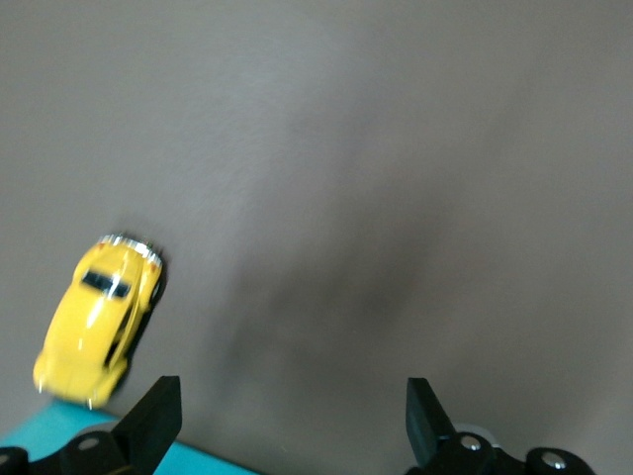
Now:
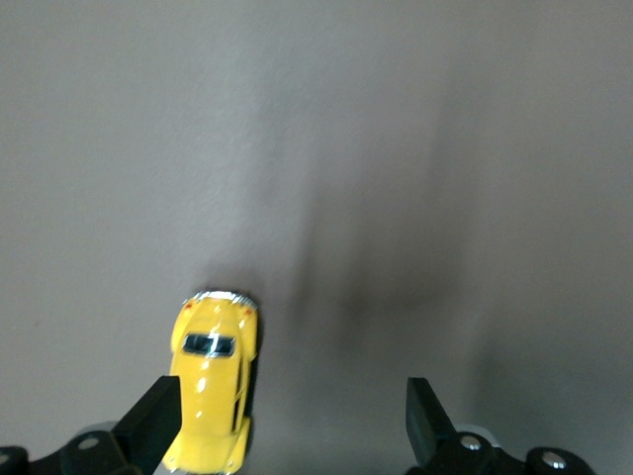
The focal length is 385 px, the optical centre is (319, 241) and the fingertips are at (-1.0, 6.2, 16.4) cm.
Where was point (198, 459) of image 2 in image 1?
[65, 385]
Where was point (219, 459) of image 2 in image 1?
[85, 388]
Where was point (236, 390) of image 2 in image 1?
[117, 332]
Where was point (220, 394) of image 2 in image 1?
[103, 332]
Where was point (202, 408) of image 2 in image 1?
[82, 339]
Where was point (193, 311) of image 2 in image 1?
[103, 251]
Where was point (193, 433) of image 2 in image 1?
[68, 362]
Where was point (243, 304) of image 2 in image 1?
[152, 259]
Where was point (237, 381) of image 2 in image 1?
[121, 324]
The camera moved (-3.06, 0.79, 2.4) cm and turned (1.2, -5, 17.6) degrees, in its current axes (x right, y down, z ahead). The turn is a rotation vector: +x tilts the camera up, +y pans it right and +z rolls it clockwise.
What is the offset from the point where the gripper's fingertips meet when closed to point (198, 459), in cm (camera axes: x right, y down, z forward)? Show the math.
In image 1: (65, 385)
Lens distortion: small
Without the rotation = (65, 385) rotated by (-1.2, 5, -17.6) degrees = (161, 450)
Disparity in x = 161 − 198 = -37 px
Pixels from centre = 161 − 319 = -158 px
Depth = (focal length × move right − pixels from centre × move ahead) ÷ disparity = (385 × (-3.06) − (-158) × 2.4) ÷ (-37) = (-1178.1 − (-379.2)) ÷ (-37) = -798.9 ÷ (-37) = 21.6 cm
Right of the camera ≈ -6.9 cm
Down from the camera ≈ 12.4 cm
From the fingertips = (right, down, depth) − fingertips = (-6.9, 12.4, 21.6) − (-1.0, 6.2, 16.4) = (-5.9, 6.2, 5.2) cm
Between the fingers? no
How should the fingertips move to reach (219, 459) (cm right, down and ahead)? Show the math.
In image 1: (85, 388)
Lens distortion: small
Without the rotation = (85, 388) rotated by (-1.2, 5, -17.6) degrees = (180, 448)
Disparity in x = 180 − 219 = -39 px
Pixels from centre = 180 − 319 = -139 px
Depth = (focal length × move right − pixels from centre × move ahead) ÷ disparity = (385 × (-3.06) − (-139) × 2.4) ÷ (-39) = (-1178.1 − (-333.6)) ÷ (-39) = -844.5 ÷ (-39) = 21.7 cm
Right of the camera = (x − centre x) × depth ÷ focal length = (219 − 319) × 21.7 ÷ 385 = -5.6 cm
Down from the camera = (y − centre y) × depth ÷ focal length = (459 − 241) × 21.7 ÷ 385 = 12.3 cm
From the fingertips = (right, down, depth) − fingertips = (-5.6, 12.3, 21.7) − (-1.0, 6.2, 16.4) = (-4.6, 6.1, 5.3) cm
Between the fingers? no
